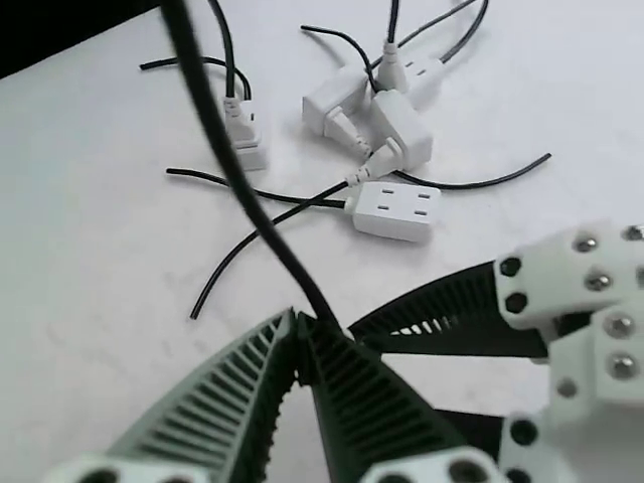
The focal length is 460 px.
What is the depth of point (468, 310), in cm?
11.4
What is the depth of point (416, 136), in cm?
25.8
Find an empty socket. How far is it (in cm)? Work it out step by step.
Pixel: (394, 208)
Edge pixels: (345, 204), (437, 217)
Apparent size = √((437 - 345)² + (217 - 204)²) = 93 px
Real size ≈ 5.0 cm
Distance = focal length · real size / apparent size = 460 · 5.0 / 93 = 24.7 cm
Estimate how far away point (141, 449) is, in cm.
7.9
